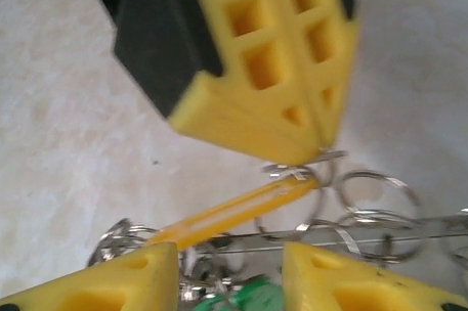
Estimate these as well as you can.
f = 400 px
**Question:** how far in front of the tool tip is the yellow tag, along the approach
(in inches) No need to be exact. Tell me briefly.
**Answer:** Still 1 inch.

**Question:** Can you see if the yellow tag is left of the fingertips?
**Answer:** No

